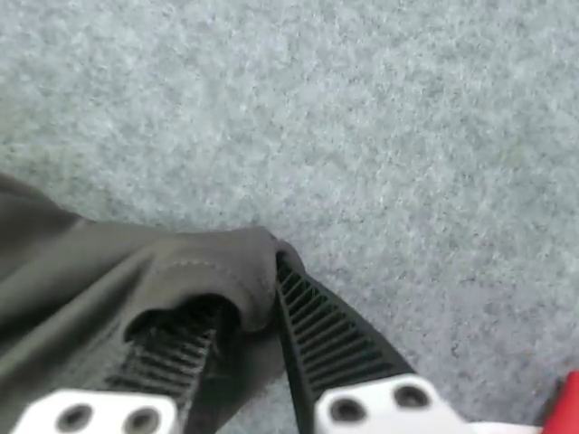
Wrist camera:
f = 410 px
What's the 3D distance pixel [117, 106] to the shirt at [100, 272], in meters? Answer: around 0.050 m
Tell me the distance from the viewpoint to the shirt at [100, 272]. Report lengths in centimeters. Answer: around 11.5 cm
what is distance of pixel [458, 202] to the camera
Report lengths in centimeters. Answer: around 13.8 cm
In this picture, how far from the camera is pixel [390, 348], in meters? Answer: around 0.091 m
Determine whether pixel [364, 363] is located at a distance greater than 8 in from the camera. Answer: no
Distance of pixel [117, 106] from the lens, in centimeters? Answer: around 12.5 cm
